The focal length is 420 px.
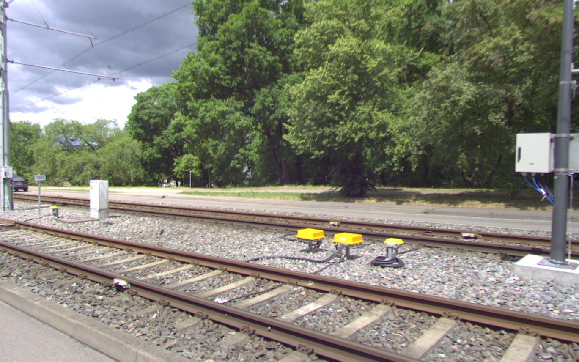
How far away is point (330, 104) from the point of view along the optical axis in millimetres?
19159

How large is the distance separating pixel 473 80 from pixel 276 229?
1049 cm

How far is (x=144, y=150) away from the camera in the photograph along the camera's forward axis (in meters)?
70.7

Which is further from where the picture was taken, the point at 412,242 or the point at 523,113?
the point at 523,113

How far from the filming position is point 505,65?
14.5 metres

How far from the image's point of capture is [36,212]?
1579 centimetres

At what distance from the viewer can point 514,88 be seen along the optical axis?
13914 mm

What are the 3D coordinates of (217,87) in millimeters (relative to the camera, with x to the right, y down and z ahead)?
(-5835, -7312, 33563)

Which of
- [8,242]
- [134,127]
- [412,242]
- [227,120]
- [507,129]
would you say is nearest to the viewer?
[412,242]

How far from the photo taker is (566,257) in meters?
6.56

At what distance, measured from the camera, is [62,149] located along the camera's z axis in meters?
61.3

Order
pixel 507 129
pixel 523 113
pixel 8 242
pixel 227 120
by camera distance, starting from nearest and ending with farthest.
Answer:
pixel 8 242, pixel 507 129, pixel 523 113, pixel 227 120

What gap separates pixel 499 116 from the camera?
541 inches

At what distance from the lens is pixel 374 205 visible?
1685cm

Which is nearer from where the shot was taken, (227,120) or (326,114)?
(326,114)

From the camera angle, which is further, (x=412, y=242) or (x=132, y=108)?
(x=132, y=108)

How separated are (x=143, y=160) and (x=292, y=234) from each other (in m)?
58.1

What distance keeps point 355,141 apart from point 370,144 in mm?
1054

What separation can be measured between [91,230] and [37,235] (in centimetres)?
126

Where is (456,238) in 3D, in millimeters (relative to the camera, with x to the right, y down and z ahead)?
(3381, 1127, 8868)

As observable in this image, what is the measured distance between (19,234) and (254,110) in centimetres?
1968

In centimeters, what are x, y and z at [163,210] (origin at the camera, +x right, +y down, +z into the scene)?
(-490, 113, 1609)

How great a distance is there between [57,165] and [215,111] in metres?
33.3
